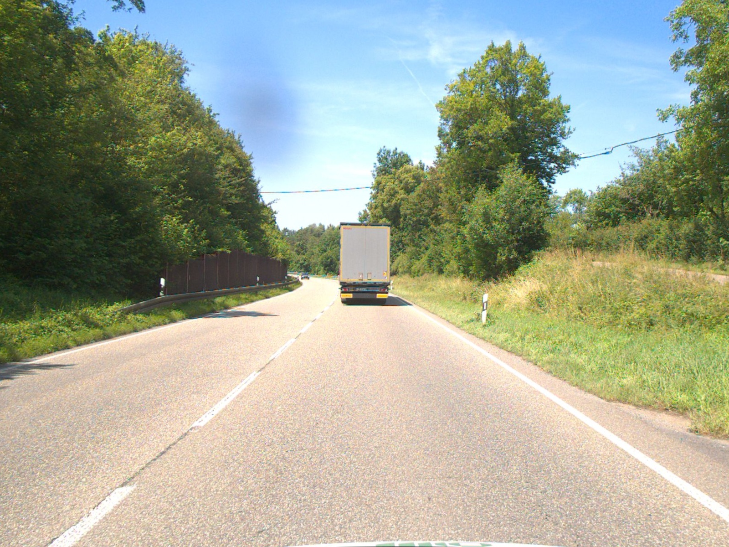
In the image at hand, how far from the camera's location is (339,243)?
35961 millimetres

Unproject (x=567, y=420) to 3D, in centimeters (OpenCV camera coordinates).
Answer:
(215, 148, 771)

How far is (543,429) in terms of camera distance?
7.31 meters

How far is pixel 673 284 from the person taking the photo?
762 inches

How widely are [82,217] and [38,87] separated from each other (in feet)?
16.3

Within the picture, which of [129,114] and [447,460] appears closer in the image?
[447,460]

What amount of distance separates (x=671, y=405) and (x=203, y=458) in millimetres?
5383

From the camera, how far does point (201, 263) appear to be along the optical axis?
1546 inches

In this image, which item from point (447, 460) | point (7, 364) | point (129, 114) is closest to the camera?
point (447, 460)

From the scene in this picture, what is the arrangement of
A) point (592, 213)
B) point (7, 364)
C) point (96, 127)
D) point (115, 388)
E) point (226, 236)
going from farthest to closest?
point (592, 213)
point (226, 236)
point (96, 127)
point (7, 364)
point (115, 388)

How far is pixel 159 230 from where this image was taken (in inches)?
1244

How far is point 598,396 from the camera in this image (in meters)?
9.28

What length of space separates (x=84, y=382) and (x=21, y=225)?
1531 cm

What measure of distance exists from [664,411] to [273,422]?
14.5 feet

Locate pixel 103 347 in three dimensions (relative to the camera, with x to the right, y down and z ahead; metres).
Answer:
(-5.43, 1.47, 15.58)

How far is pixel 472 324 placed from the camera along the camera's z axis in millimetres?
21069

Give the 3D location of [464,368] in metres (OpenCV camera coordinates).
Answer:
(1.63, 1.48, 11.95)

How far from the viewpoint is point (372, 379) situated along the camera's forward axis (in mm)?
10804

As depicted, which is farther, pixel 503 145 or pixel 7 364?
pixel 503 145

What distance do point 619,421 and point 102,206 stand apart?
2587 cm

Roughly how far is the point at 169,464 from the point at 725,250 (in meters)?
30.0

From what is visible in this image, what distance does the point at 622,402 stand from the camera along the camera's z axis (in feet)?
28.9

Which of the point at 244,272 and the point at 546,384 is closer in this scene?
the point at 546,384
